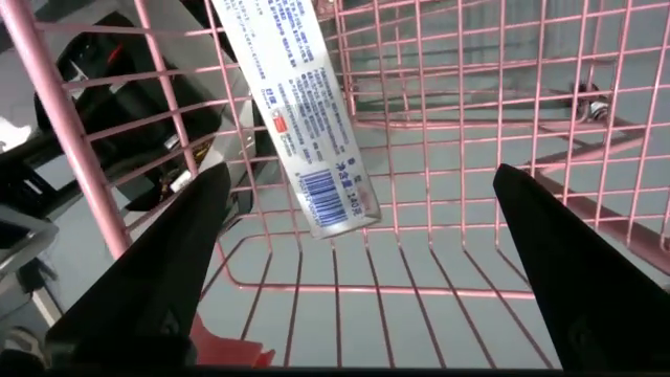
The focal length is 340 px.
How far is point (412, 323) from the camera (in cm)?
105.9
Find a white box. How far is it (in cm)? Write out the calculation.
Pixel: (304, 125)
Opposite edges: (264, 123), (340, 91)
Size in the image = sqrt((340 - 264)^2 + (123 - 91)^2) = 82 px
Physical size ≈ 4.1 cm
Distance from the camera = focal length * physical size / size in the image = 340 * 4.1 / 82 = 17.0 cm
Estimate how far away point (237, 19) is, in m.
0.154
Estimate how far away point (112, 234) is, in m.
0.144
